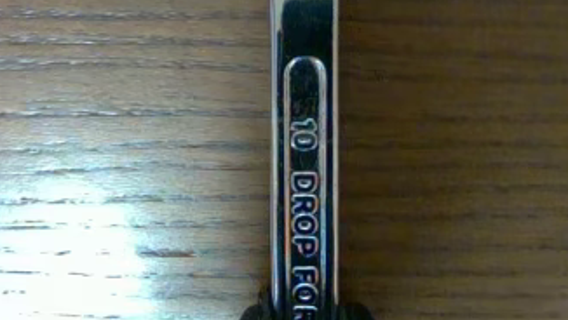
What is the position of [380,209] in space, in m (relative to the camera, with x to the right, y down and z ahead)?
(0.016, 0.008, 0.092)

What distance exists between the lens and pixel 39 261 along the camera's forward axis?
9.7 centimetres

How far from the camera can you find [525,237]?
0.091 metres

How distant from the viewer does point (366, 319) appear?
0.088 meters

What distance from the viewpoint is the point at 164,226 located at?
9.4 centimetres

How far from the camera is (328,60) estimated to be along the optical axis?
81 mm

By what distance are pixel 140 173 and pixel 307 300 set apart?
33mm

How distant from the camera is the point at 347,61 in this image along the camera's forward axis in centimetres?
8.6

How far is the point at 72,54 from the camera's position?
0.088 metres

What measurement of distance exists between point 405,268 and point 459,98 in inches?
1.16

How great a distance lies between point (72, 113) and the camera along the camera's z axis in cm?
9.0

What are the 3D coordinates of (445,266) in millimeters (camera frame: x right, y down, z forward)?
(27, 18, 93)

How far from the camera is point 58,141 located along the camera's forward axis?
9.2cm

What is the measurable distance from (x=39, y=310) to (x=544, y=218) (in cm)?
8.7

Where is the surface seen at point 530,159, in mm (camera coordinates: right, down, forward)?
(39, 0, 88)

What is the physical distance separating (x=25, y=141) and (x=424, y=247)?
0.220 ft

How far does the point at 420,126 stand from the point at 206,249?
0.040 metres
